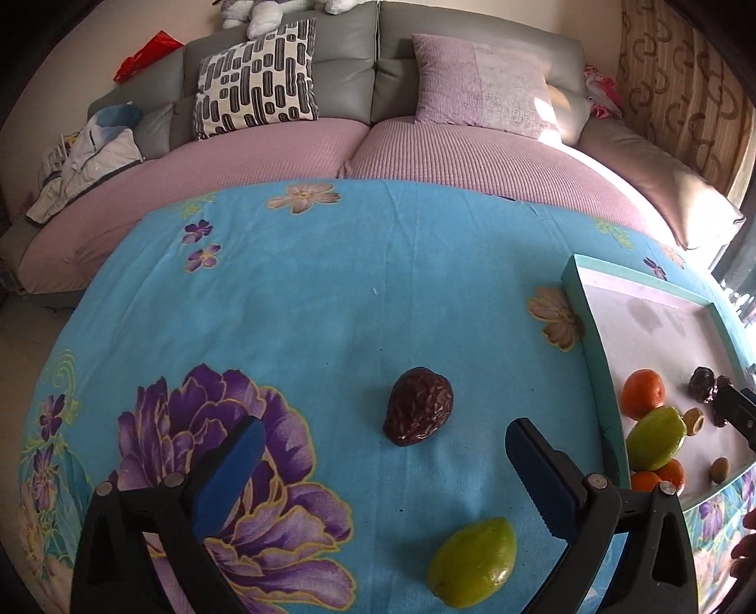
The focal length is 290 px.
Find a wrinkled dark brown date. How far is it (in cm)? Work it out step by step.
Position in the image: (421, 399)
Endpoints: (399, 445), (435, 373)
Apparent span = √((435 − 399)² + (445 − 373)²) = 80 px
Real span ≈ 4.3 cm
Distance from the camera = focal length × real span ÷ apparent span = 290 × 4.3 ÷ 80 = 15.6 cm
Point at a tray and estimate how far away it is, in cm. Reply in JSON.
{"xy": [620, 301], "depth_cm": 22.5}
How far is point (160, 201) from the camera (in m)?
0.397
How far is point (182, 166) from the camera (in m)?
0.465
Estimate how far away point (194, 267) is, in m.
0.240
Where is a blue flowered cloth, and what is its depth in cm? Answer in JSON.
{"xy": [282, 303], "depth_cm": 21.6}
